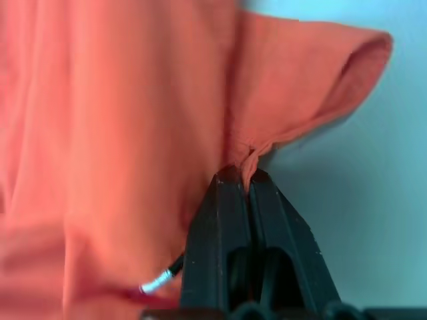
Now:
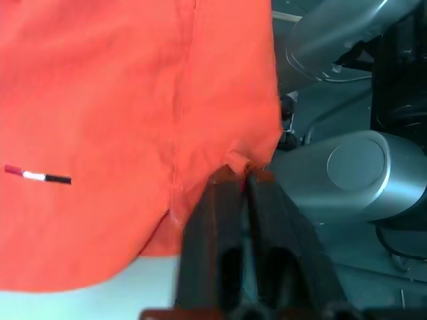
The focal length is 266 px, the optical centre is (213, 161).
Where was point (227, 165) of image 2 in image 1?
moved
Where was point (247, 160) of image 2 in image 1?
moved
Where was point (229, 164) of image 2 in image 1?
moved
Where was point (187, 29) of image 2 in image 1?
out of view
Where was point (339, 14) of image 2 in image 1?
out of view
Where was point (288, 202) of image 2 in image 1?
on the gripper
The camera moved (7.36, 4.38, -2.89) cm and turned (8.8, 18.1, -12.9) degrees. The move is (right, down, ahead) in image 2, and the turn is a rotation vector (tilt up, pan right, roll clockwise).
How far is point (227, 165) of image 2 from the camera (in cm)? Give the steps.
Match in image 1: it moved, so can't triangulate
Depth by eye ~ 9.5 cm
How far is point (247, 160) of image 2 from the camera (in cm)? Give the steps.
Match in image 1: it moved, so can't triangulate
Depth by eye ~ 9.3 cm
